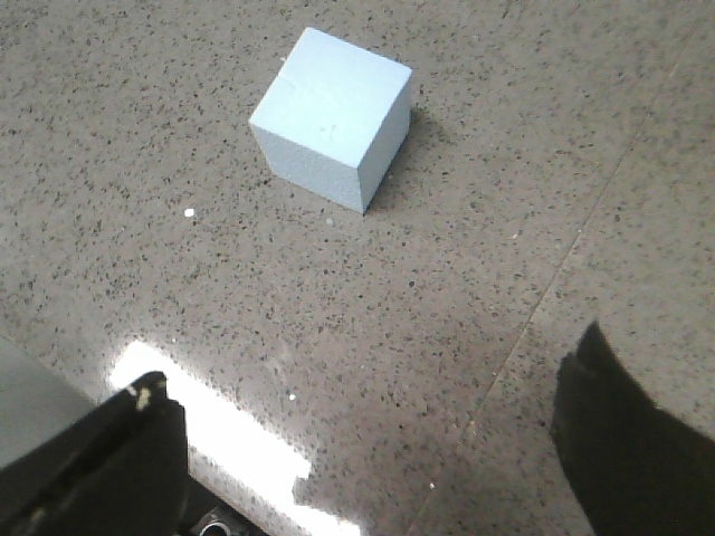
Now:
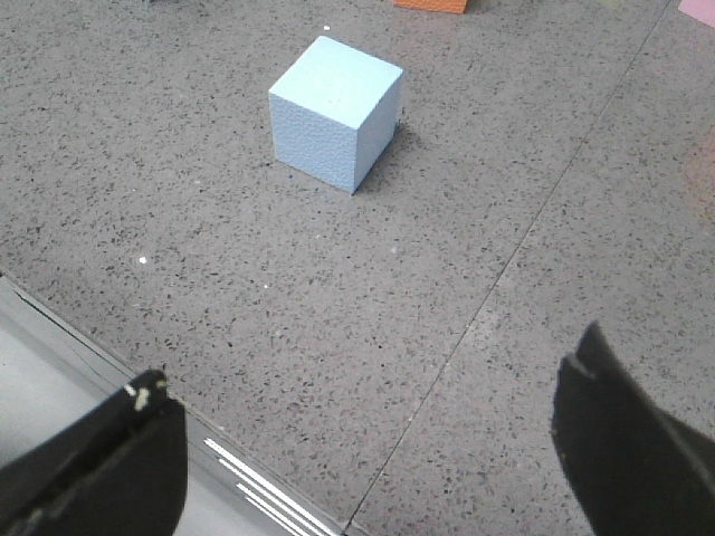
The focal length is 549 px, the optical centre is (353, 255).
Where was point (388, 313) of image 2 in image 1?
[406, 363]
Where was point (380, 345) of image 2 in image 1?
[398, 403]
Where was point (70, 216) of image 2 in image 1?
[61, 265]
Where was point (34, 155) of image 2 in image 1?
[13, 193]
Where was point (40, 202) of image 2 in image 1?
[28, 251]
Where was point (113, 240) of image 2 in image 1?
[108, 292]
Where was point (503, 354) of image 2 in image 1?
[535, 408]
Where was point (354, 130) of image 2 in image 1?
[354, 168]
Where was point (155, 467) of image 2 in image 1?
on the gripper
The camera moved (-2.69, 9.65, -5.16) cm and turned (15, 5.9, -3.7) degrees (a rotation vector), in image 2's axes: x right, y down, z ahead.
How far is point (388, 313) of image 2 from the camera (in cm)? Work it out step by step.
Match in image 1: (406, 363)
Lens distortion: small
Without the rotation = (406, 363) rotated by (-15, -5.9, 3.7) degrees = (339, 525)
Parallax in y = 525 − 313 = 212 px
Pixels from centre = 525 − 255 = 270 px
Depth = (focal length × move down − pixels from centre × move ahead) ÷ parallax = (549 × 9.65 − 270 × (-5.16)) ÷ 212 = (5297.85 − (-1393.2)) ÷ 212 = 6691.05 ÷ 212 = 31.6 cm
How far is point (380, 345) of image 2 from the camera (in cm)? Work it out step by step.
Match in image 1: (398, 403)
Lens distortion: small
Without the rotation = (398, 403) rotated by (-15, -5.9, 3.7) degrees = (327, 574)
Parallax in y = 574 − 345 = 229 px
Pixels from centre = 574 − 255 = 319 px
Depth = (focal length × move down − pixels from centre × move ahead) ÷ parallax = (549 × 9.65 − 319 × (-5.16)) ÷ 229 = (5297.85 − (-1646.04)) ÷ 229 = 6943.89 ÷ 229 = 30.3 cm
